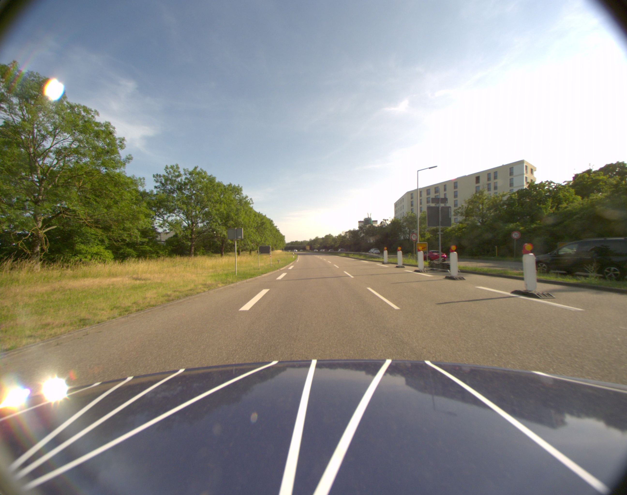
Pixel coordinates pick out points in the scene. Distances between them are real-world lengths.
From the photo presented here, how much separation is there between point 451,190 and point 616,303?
3030 inches

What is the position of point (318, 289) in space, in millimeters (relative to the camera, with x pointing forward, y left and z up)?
(9030, -168, -1614)

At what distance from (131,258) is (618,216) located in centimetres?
4166

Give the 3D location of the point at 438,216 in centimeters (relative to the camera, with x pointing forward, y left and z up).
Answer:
(1313, -737, 197)

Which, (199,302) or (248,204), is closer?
(199,302)

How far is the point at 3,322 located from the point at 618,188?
122ft

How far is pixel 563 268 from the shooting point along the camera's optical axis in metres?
11.2

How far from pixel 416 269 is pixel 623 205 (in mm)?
17093

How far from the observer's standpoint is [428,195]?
77763 mm

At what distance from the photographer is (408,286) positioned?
9.10 m

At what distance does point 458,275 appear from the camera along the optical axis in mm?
11866

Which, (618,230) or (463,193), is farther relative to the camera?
(463,193)

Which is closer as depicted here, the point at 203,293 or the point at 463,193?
the point at 203,293

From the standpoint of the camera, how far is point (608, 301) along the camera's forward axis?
235 inches

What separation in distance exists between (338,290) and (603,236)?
24945 mm

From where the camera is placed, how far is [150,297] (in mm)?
7537

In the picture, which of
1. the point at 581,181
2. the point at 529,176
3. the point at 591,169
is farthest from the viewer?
the point at 529,176

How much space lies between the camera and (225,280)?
11441 mm

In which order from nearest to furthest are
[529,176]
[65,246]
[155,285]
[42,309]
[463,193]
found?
[42,309] < [155,285] < [65,246] < [529,176] < [463,193]

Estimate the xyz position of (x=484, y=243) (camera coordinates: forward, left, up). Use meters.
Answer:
(27.05, -20.81, 0.79)

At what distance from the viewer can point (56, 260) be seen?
15457 mm

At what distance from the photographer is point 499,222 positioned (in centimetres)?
2651

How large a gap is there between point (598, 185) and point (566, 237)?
20.7 metres
